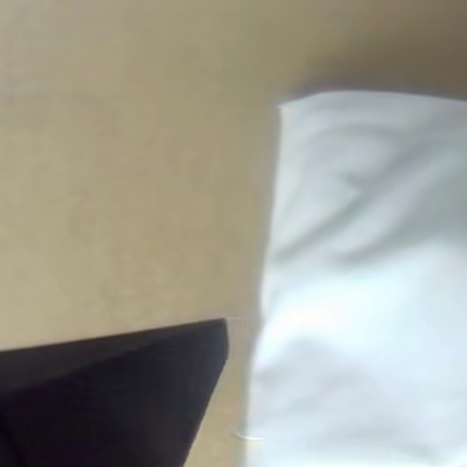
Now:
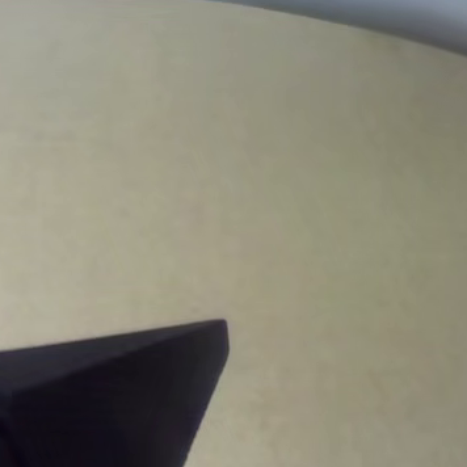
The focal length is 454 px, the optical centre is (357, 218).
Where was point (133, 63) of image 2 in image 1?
[112, 19]
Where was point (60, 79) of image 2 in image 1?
[42, 46]
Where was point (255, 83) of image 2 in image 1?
[237, 20]
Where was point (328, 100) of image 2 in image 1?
[315, 27]
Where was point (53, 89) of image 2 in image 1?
[35, 57]
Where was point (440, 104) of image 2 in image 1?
[433, 22]
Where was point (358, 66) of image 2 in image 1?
out of view
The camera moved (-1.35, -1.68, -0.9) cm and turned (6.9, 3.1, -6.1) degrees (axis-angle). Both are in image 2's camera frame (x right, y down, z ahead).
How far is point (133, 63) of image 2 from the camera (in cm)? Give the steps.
Match in image 1: (112, 19)
Lens distortion: too large to triangulate
Depth: about 27.1 cm
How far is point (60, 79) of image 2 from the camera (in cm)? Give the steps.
Match in image 1: (42, 46)
Lens distortion: too large to triangulate
Depth: about 24.0 cm
